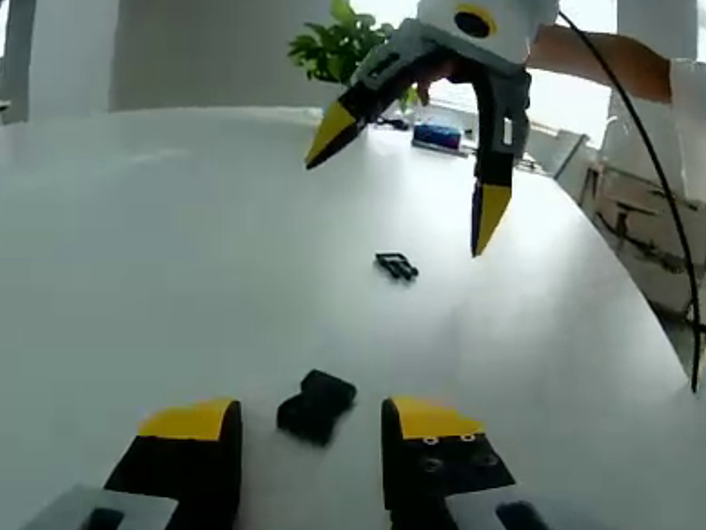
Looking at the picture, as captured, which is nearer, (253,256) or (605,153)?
(253,256)

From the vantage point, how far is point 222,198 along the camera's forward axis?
32.6 centimetres

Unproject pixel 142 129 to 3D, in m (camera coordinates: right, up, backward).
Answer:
(-0.389, 0.248, -0.606)

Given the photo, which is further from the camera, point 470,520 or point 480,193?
point 480,193

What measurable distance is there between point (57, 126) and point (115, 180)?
463 mm

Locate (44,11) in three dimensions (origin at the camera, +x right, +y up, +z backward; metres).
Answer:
(-2.070, 1.705, -1.549)

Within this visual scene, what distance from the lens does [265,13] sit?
2281 mm

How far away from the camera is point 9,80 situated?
1807mm

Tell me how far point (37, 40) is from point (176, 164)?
2.65 metres

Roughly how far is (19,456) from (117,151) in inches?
18.35

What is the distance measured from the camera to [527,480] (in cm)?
11.5

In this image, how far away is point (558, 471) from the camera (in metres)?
0.12

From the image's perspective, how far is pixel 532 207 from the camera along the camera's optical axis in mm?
519

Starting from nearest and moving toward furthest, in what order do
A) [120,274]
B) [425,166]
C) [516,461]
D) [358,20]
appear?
1. [516,461]
2. [120,274]
3. [425,166]
4. [358,20]

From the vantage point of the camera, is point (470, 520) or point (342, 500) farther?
point (342, 500)

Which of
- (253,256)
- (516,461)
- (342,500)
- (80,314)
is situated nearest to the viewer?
(342,500)

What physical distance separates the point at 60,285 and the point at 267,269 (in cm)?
12.2

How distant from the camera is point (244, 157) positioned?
0.50 meters

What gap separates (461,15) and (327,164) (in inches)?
14.11

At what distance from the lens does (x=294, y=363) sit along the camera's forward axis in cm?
15.7

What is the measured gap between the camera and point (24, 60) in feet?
5.47

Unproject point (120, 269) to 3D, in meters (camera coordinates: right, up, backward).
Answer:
(-0.130, -0.005, -0.189)

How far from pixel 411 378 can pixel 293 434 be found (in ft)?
0.20
